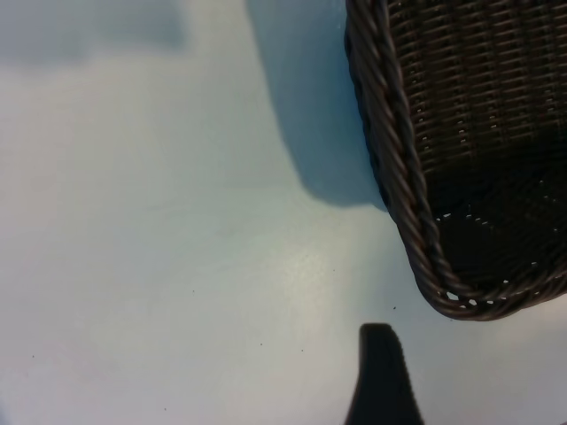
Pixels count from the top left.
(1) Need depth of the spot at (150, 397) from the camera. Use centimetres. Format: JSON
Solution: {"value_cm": 29.7}
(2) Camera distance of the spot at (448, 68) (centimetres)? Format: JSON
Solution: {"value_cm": 27.2}
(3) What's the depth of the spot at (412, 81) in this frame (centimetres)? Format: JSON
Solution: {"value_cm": 26.8}
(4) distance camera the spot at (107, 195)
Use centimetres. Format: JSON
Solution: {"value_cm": 25.9}
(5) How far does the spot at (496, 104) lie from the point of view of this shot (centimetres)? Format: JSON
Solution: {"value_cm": 28.6}
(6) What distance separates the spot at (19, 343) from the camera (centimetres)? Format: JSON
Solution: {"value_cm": 26.6}
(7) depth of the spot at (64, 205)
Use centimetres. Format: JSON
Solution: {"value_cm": 25.5}
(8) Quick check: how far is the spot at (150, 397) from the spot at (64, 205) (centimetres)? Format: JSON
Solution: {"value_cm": 13.6}
